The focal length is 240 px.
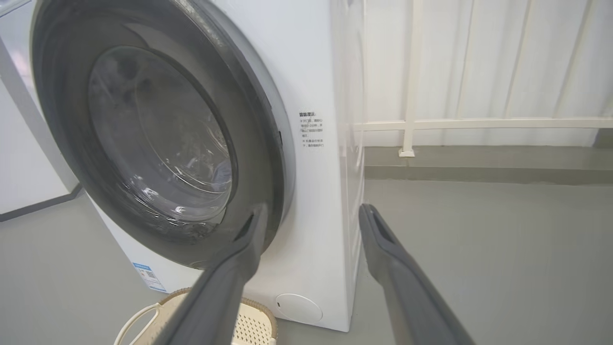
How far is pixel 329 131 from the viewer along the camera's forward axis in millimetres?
297

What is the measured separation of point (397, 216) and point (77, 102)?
86.1cm

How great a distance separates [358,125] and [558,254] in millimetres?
628

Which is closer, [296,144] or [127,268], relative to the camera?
[296,144]

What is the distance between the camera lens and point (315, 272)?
0.421m

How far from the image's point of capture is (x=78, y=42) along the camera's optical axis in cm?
31.1

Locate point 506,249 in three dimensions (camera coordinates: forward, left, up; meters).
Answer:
(0.617, -0.552, -0.210)

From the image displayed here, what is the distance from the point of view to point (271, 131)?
27.8cm

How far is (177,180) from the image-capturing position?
478 mm

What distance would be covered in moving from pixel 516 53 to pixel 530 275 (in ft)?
2.569

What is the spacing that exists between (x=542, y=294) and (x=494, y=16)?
897 mm

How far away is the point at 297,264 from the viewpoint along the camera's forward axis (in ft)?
1.392

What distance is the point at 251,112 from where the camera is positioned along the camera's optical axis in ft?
0.871

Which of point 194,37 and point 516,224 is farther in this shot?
point 516,224

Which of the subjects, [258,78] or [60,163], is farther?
[60,163]

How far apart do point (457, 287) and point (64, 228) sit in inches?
60.83

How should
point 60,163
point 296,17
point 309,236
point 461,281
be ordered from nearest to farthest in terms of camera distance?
point 296,17 < point 309,236 < point 461,281 < point 60,163

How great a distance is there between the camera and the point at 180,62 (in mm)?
285

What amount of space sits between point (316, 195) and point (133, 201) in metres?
0.370

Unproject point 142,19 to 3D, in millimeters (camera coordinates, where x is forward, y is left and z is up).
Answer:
(264, 187, 177)

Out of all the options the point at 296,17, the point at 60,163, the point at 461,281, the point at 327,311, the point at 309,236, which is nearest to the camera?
the point at 296,17

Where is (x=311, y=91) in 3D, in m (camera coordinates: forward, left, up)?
(0.280, -0.009, 0.096)

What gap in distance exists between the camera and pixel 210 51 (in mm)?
249
